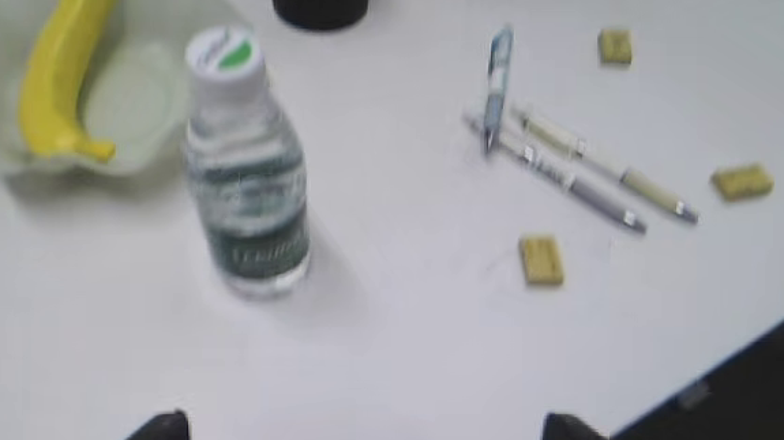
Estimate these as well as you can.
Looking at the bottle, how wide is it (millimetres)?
54
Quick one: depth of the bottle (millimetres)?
304
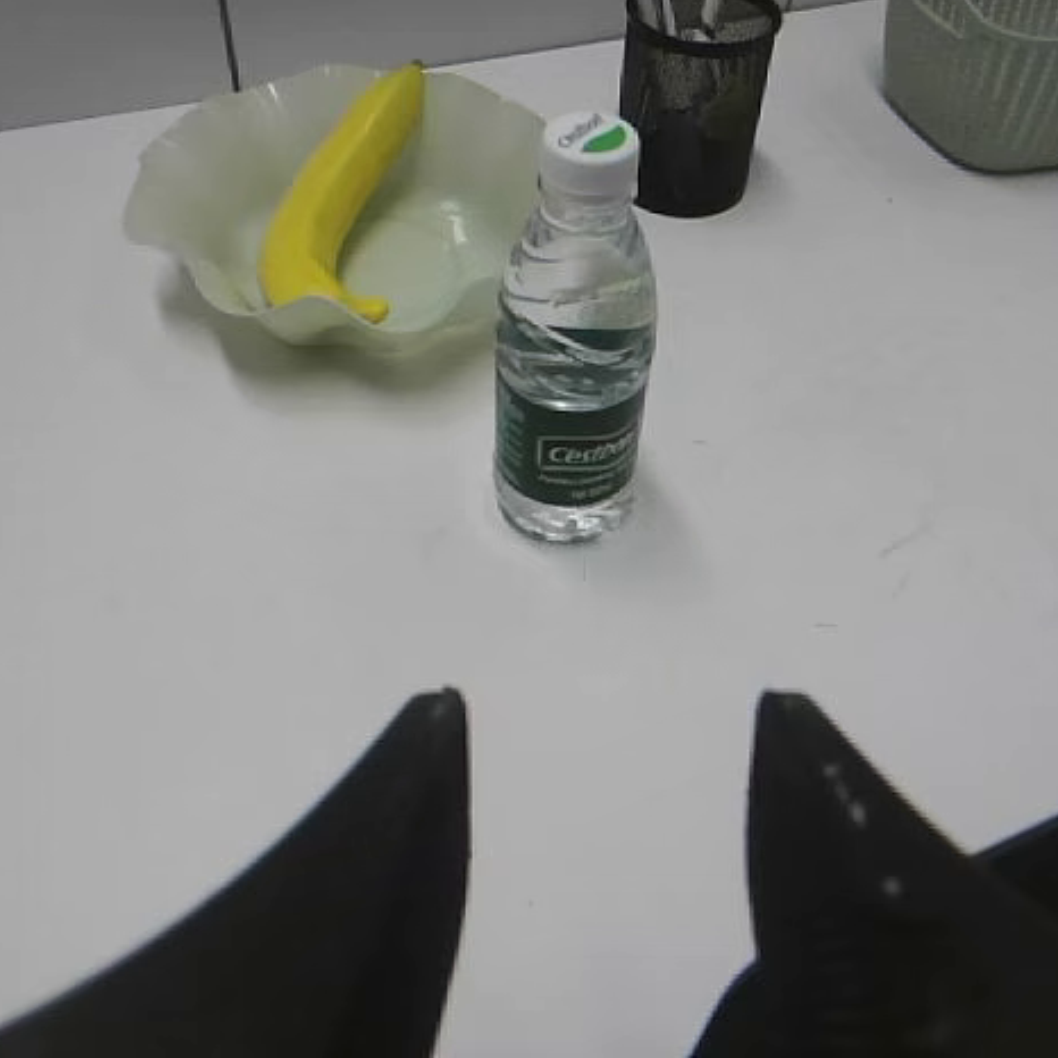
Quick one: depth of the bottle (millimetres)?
377
